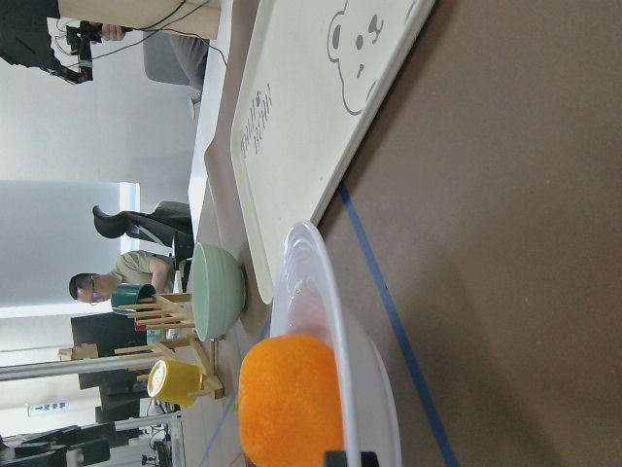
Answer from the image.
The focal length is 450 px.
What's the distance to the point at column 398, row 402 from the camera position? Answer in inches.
It's 11 in away.
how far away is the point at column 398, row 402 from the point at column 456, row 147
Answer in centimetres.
Somewhere around 16 cm.
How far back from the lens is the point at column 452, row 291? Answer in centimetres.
Approximately 23 cm.
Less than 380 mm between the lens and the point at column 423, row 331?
yes
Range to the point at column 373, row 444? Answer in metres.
Looks like 0.15 m.
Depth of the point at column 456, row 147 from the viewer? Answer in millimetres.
Close to 226 mm.
